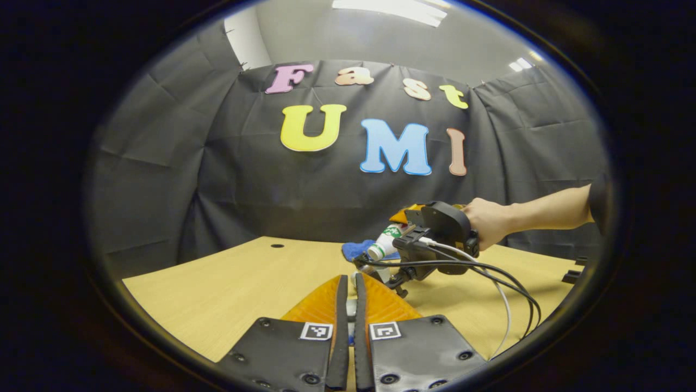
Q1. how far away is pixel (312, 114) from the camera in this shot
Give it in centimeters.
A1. 80.3

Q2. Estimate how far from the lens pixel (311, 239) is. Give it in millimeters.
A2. 825

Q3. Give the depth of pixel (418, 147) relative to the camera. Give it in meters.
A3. 0.834

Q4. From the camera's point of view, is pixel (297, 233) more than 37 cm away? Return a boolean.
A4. True

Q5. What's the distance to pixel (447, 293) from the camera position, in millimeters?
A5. 314

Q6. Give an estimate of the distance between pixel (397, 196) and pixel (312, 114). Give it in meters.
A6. 0.646

